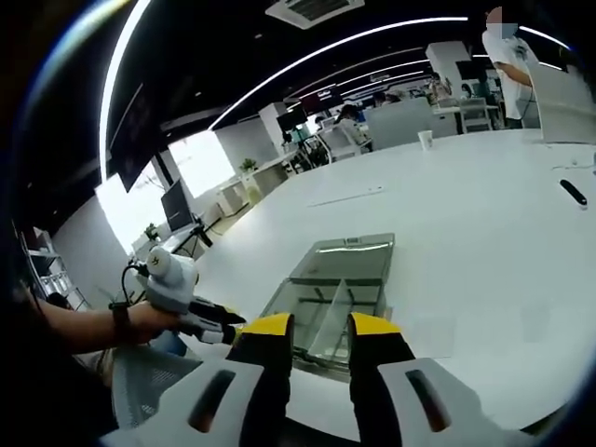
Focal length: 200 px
> Taking depth into account, what's the distance between pixel <358, 64> and the divider @ <333, 316>?
[A] 25.246 metres
[B] 6.008 metres
[C] 15.645 metres
[D] 9.695 metres
[B] 6.008 metres
> How do pixel <379, 279> and pixel <439, 164> compare, which is closer to the camera?
[A] pixel <439, 164>
[B] pixel <379, 279>
[B] pixel <379, 279>
> Let me know the depth of pixel <274, 200>.
[A] 1.005 metres
[B] 0.606 metres
[A] 1.005 metres
> how far is it pixel <439, 164> to pixel <323, 391>
[A] 0.704 metres
[B] 0.267 metres
[C] 0.433 metres
[A] 0.704 metres
